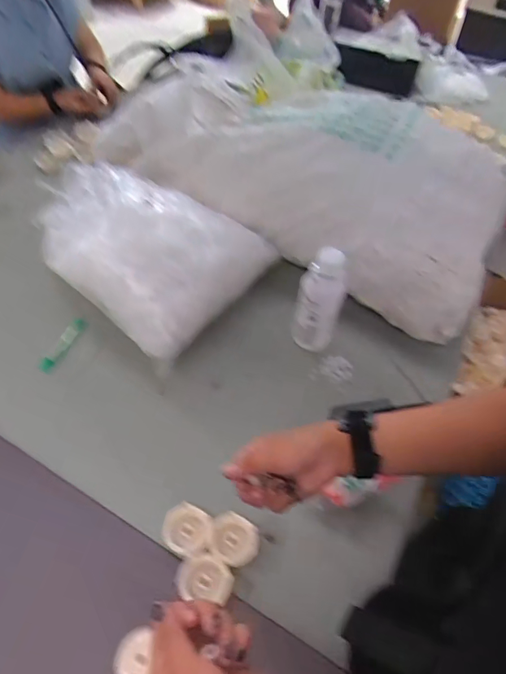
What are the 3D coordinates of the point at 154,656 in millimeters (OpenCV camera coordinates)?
(-71, 231, 319)

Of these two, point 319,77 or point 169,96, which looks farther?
point 319,77

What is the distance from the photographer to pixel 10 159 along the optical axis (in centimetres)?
105.1

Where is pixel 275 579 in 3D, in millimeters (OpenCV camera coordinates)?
(28, 308, 560)

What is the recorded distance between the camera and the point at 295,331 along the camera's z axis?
2.467ft

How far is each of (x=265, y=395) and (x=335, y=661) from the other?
0.373m

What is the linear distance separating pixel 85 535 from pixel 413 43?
1.711 m

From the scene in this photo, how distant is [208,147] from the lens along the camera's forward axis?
0.907 metres

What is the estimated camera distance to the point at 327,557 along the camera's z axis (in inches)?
22.65

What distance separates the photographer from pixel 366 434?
421 millimetres

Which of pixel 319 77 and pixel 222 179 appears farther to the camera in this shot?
pixel 319 77

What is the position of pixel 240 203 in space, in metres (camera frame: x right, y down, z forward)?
(-0.023, -0.253, 0.834)

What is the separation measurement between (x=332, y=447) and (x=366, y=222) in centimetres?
47.9

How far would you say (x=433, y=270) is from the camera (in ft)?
2.376

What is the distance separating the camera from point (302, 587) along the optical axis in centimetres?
55.6

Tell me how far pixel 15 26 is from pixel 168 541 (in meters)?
1.314

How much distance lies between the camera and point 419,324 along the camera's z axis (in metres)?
0.772

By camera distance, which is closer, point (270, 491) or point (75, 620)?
point (270, 491)

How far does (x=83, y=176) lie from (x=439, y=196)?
620 millimetres

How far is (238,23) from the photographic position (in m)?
0.971

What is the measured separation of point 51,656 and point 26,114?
4.121 feet

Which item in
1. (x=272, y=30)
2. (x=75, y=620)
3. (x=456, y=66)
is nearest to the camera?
(x=75, y=620)

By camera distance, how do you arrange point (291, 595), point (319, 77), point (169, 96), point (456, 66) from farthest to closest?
1. point (456, 66)
2. point (319, 77)
3. point (169, 96)
4. point (291, 595)
